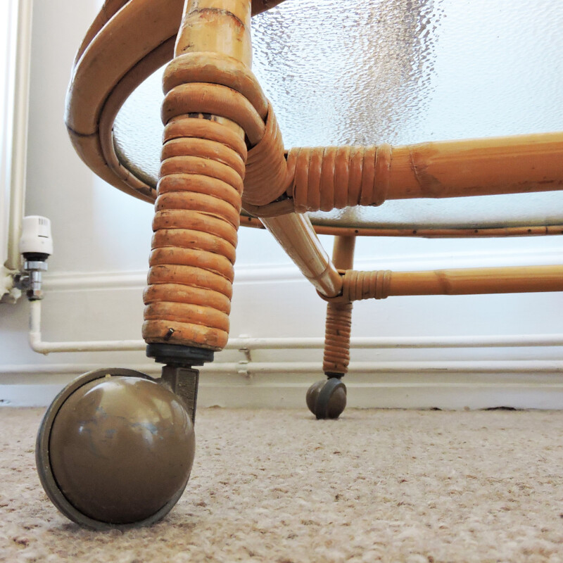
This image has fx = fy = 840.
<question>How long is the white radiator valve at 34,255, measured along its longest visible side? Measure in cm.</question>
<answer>The longest measurement of the white radiator valve at 34,255 is around 13.6 cm.</answer>
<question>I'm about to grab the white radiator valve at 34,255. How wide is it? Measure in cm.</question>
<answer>A gripper closing on the white radiator valve at 34,255 needs an opening of about 4.7 cm.</answer>
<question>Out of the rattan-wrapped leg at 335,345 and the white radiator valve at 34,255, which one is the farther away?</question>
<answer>For the rattan-wrapped leg at 335,345 versus the white radiator valve at 34,255, the deeper object is the white radiator valve.</answer>
